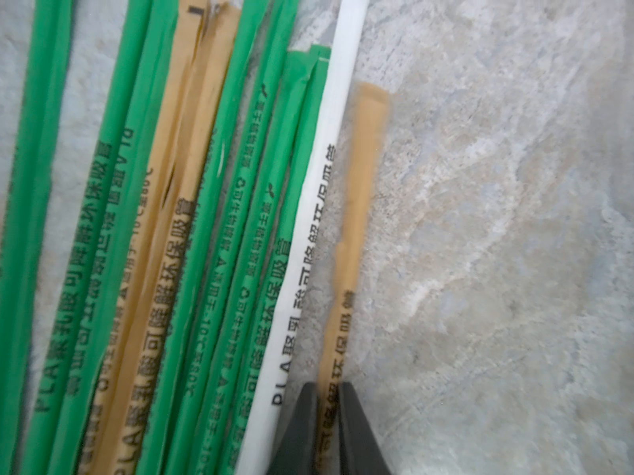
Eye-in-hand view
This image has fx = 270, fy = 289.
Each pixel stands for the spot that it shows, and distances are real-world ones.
[request] What's the length of the vector from point <489, 430> to point <533, 148>?
[reply] 0.108m.
[request] i need the depth for point <608, 409>
[reply] 0.095m.
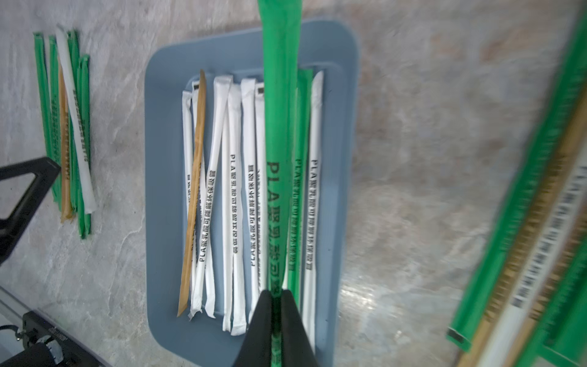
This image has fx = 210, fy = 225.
[request] What's the length of the vector from point <135, 88> to point <168, 244>?
[reply] 0.182m.
[request] i need the depth for point <226, 300>
[reply] 0.212m.
